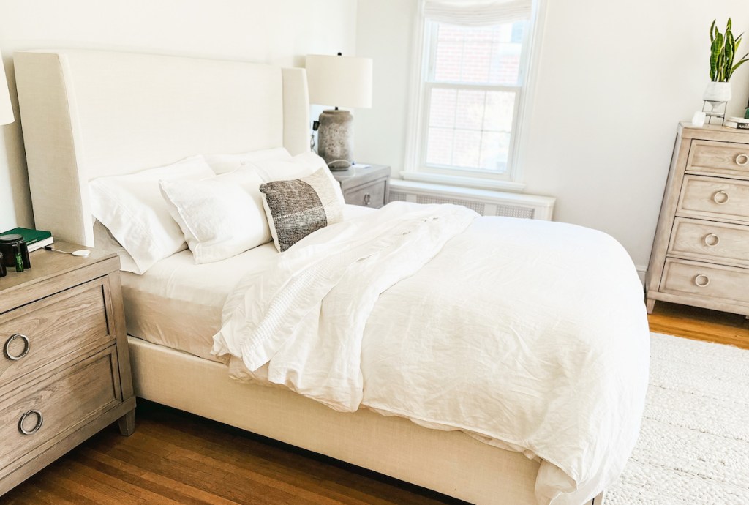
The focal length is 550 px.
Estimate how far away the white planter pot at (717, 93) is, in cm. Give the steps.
Opposite edges: (703, 93), (731, 93)
Real size ≈ 16.6 cm
Size in the image = 731 - 703 = 28 px
Depth = focal length × real size / size in the image = 550 × 16.6 / 28 = 326.1 cm
